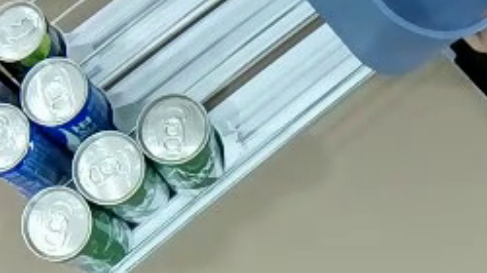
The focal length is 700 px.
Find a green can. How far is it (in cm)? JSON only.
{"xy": [182, 141], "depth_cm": 47.9}
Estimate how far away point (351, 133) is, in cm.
63.0
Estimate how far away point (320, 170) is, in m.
0.622
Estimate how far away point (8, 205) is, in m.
0.603
